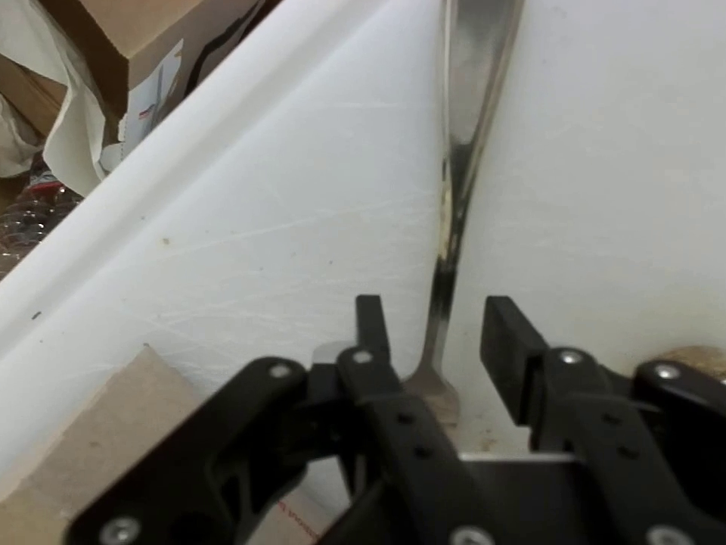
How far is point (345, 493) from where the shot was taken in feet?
0.698

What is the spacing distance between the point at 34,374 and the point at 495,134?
0.620ft

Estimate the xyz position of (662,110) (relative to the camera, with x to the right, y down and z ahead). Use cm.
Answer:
(8.8, -4.8, 17.0)

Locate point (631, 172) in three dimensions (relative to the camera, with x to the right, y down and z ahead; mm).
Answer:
(82, -31, 175)

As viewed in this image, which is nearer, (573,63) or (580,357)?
(580,357)

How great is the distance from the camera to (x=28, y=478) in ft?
0.421

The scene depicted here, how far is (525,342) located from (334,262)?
7.2 cm

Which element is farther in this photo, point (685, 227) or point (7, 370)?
point (7, 370)

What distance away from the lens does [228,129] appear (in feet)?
0.582

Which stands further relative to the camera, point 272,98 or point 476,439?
point 476,439

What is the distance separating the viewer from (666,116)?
0.170 meters

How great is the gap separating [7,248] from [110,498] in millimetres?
376

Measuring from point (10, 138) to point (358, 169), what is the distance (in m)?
0.365

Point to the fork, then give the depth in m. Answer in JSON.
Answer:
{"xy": [459, 166], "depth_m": 0.174}

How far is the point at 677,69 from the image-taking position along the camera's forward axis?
16.6 cm

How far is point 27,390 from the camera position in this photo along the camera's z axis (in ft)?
0.684

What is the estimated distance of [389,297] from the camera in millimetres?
190

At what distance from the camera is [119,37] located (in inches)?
10.70
